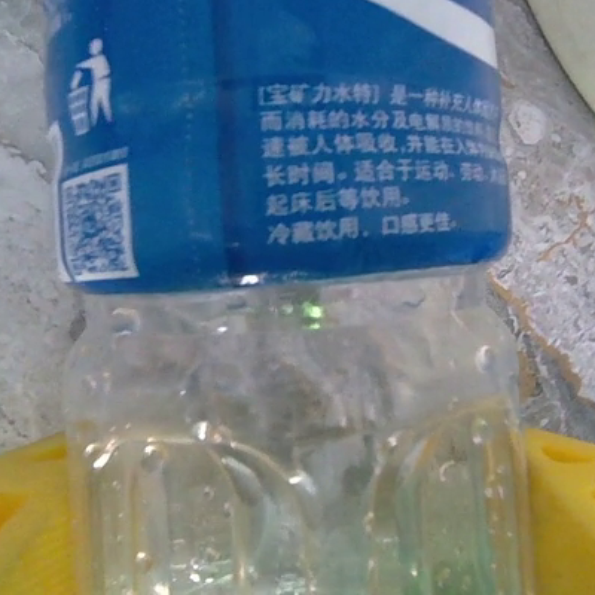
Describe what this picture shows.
A close-up of a clear plastic bottle with a blue label carrying white Chinese text and a square code, in front of a mottled grey surface with yellow gripper parts at the lower left and right edges.

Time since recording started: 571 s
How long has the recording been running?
The recording has been running for 571 seconds.

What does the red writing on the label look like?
The writing on the label is white rather than red, and it is in Chinese characters.

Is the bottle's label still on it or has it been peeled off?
The label is still wrapped around the bottle.

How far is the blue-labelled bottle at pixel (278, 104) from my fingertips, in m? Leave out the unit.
0.058

